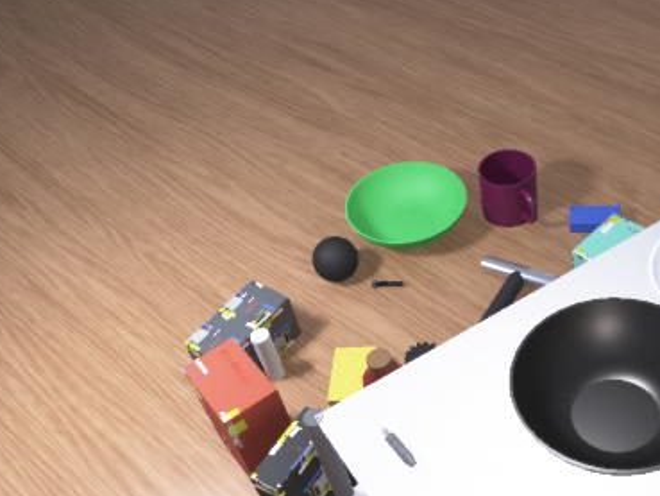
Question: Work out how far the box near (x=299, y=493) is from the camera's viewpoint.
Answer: Around 90.5 cm.

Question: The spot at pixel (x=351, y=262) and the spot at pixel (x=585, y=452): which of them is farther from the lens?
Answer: It's the spot at pixel (x=351, y=262).

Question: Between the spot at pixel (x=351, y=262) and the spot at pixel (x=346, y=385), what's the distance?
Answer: They're about 21.3 cm apart.

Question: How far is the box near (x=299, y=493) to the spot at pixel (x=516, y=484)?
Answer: My estimate is 28.7 cm.

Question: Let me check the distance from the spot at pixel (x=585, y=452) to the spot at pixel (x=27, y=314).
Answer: approx 95.0 cm

